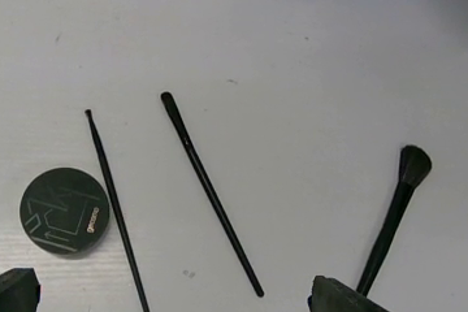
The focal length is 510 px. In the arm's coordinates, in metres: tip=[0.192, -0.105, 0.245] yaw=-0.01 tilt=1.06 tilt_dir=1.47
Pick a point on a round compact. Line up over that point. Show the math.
Round compact: at (65, 207)
Where the gripper would land: (133, 303)
Offset right in the image ≈ -0.051 m
Offset up in the image ≈ 0.065 m
Image right, in the arm's axes = (cos(yaw), sin(yaw)) = (cos(-0.01), sin(-0.01)) = (1.000, -0.010)
Image up, in the arm's axes = (-sin(yaw), cos(yaw)) = (0.010, 1.000)
Move = offset right × image right + offset up × image up = -0.051 × (1.000, -0.010) + 0.065 × (0.010, 1.000) = (-0.050, 0.066) m
Target = tip + move = (0.192, -0.105) + (-0.050, 0.066) = (0.142, -0.039) m
Length of the move = √((-0.050)² + 0.066²) = 0.083 m
Lined up before moving (within 0.02 m)? 0.083 ≥ 0.02, so no
